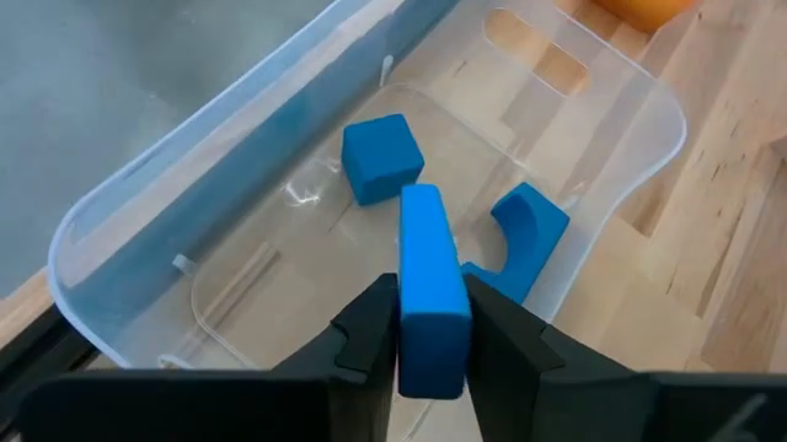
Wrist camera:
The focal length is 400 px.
Operator: Which object is more distant from the gripper's fingertips, the arched blue block located at (523, 233) or the blue bar?
Robot: the arched blue block
Operator: is the gripper left of the blue cube located at (383, 156)?
Robot: no
Operator: can you tell me if the blue cube located at (383, 156) is down or up from the blue bar in the picture?
Robot: up
Operator: With respect to the blue cube located at (383, 156), where is the blue bar in depth from the camera: closer or farther?
Robot: closer
